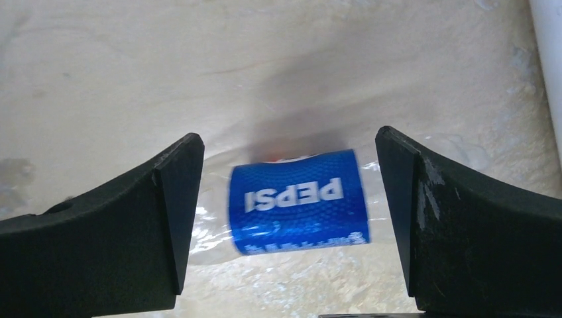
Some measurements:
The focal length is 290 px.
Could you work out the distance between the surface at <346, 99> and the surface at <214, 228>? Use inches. 5.6 in
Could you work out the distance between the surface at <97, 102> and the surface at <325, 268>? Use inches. 8.6 in
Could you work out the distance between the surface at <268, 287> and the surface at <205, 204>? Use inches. 3.4 in
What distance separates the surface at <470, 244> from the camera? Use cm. 7.2 cm
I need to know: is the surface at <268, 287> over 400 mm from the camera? No
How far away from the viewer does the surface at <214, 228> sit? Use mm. 229 mm
